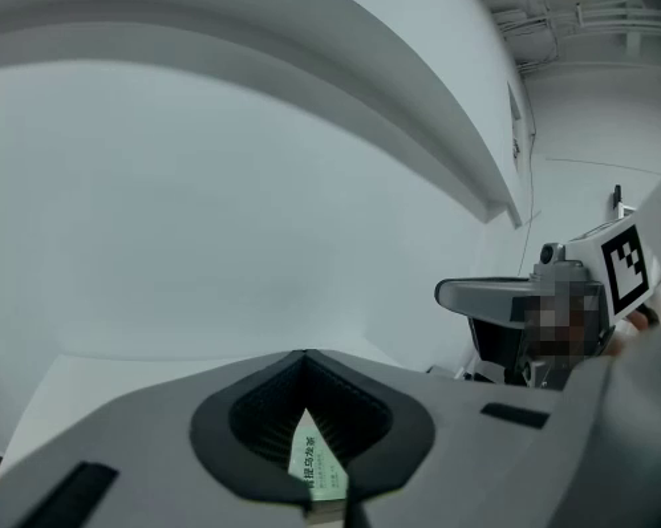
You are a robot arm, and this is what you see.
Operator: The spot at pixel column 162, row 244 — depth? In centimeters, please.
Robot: The spot at pixel column 162, row 244 sits about 27.7 cm away.
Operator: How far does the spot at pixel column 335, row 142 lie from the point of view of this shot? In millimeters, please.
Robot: Roughly 422 mm from the viewpoint.
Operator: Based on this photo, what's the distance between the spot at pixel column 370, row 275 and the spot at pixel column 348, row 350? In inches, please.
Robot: Around 9.0 in.
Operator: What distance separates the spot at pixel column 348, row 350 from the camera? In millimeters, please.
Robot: It's about 555 mm away.
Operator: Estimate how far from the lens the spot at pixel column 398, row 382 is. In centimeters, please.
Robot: The depth is 7.2 cm.
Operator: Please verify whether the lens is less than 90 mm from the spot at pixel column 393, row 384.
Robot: yep
